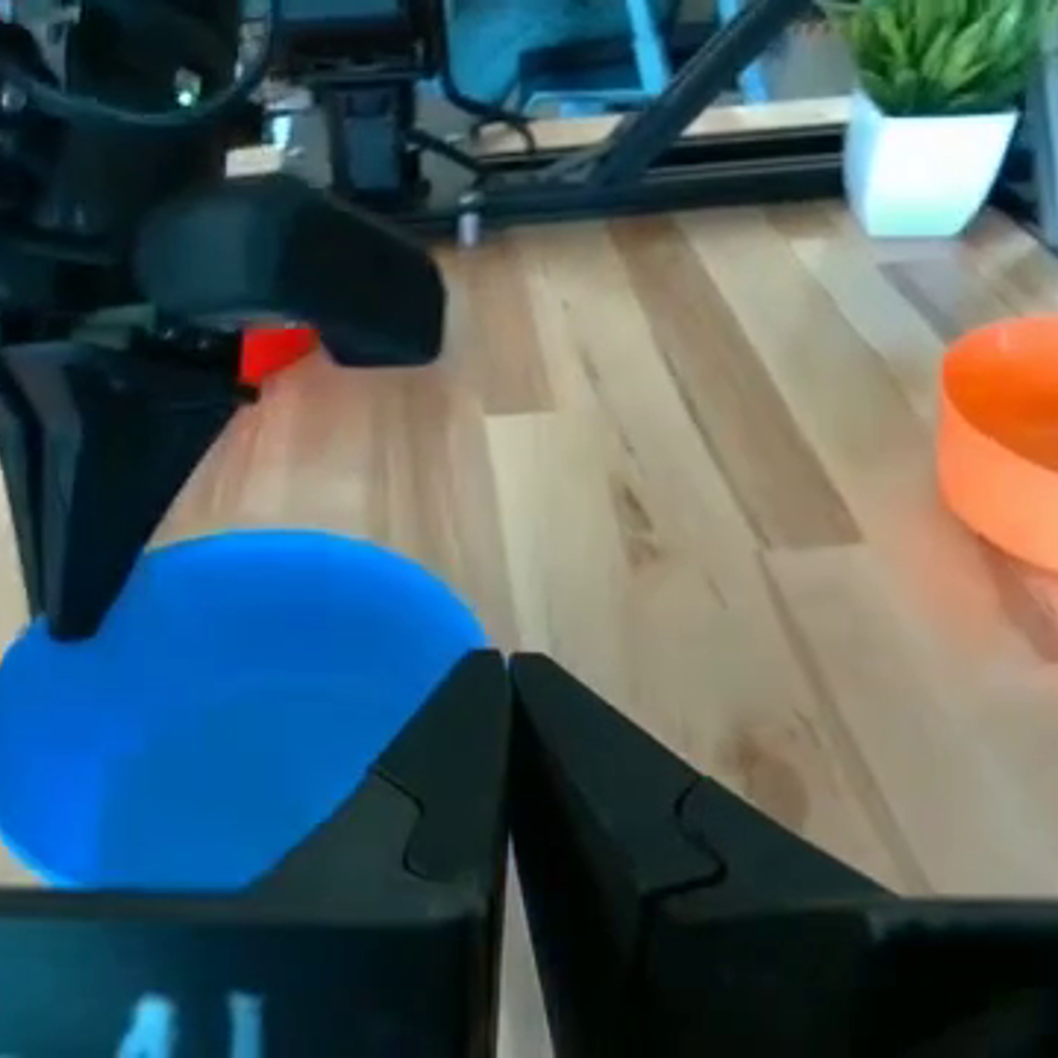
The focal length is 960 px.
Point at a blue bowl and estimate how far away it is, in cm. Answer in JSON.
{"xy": [280, 703], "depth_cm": 26.2}
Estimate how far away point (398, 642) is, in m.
0.25
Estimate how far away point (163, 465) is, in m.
0.25
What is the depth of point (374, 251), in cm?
20.2
